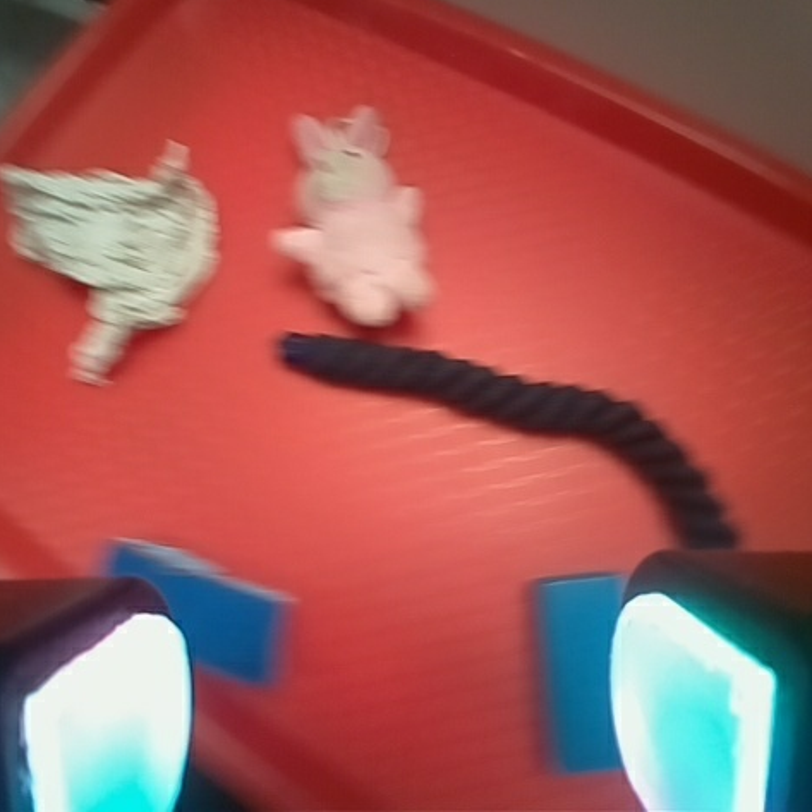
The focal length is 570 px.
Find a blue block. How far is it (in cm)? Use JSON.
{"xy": [579, 606], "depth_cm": 21.9}
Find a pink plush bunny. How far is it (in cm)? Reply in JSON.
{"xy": [361, 246], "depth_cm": 23.8}
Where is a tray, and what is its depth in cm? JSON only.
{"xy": [620, 249], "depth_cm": 26.0}
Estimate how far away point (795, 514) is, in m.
0.234
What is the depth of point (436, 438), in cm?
24.7
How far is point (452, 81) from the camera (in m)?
0.280
